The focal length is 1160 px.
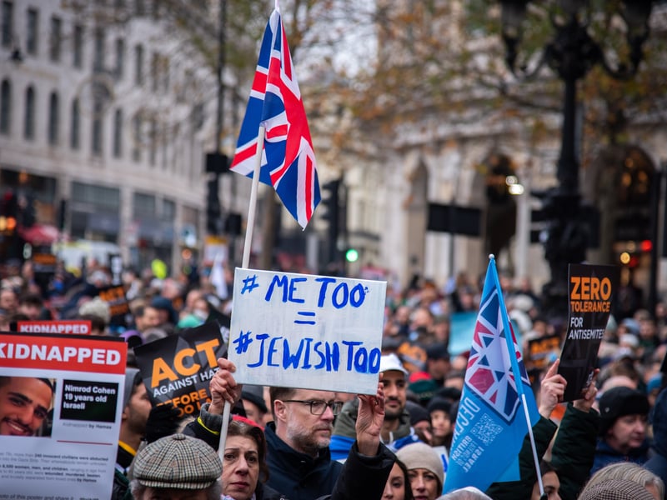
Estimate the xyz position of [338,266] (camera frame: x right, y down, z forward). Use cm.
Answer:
(9, 28, 2013)

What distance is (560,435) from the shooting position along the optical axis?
5.94 metres

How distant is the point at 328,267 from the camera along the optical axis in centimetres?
1830

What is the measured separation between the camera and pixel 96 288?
13778 mm

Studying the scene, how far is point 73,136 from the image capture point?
5443cm

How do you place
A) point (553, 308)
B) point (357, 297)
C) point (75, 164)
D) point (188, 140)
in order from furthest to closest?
point (188, 140)
point (75, 164)
point (553, 308)
point (357, 297)

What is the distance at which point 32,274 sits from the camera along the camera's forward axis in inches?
819

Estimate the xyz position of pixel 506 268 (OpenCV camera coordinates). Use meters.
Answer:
(6.81, 0.74, 45.54)

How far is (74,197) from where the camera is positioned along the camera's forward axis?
54.7 metres

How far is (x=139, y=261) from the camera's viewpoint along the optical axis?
2362 inches

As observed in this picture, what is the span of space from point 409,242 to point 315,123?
15.5 meters

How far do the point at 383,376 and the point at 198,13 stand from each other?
22.2 m

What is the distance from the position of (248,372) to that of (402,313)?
13.7m

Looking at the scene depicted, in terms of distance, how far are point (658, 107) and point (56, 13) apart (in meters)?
33.6

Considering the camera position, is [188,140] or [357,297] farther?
[188,140]

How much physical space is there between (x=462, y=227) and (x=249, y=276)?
44.9ft

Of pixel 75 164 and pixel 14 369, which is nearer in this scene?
pixel 14 369

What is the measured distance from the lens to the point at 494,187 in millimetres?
42181

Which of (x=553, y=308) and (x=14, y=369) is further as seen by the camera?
(x=553, y=308)

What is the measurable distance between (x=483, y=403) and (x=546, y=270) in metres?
31.2

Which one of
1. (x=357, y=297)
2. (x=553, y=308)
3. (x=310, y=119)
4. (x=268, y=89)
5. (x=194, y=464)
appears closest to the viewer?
(x=194, y=464)

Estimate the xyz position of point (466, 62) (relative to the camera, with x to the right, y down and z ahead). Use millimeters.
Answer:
(2913, -4119, 25341)

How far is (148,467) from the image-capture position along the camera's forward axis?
4114mm
